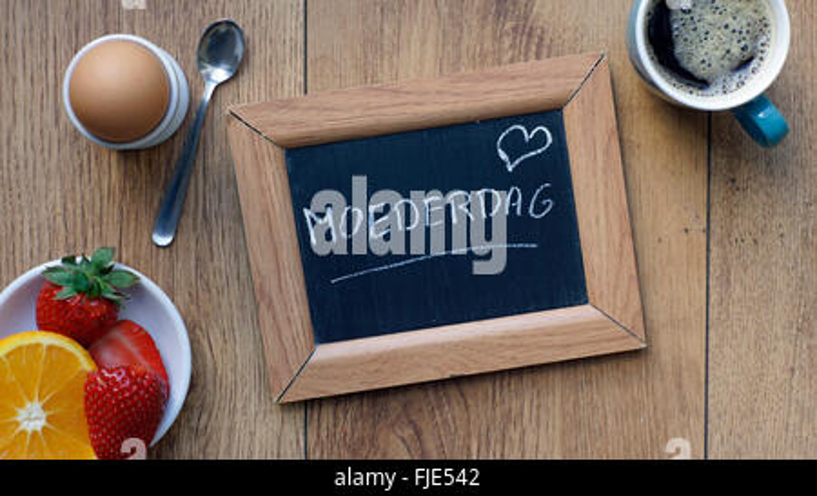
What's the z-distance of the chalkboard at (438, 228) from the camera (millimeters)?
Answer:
590 mm
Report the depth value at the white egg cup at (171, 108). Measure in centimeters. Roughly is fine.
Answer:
56 cm
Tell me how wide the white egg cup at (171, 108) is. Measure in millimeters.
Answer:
56 mm
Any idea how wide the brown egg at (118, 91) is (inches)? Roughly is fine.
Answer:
2 in
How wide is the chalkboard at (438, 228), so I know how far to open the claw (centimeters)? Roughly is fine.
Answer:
20 cm
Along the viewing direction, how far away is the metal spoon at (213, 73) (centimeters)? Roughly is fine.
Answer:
59 cm
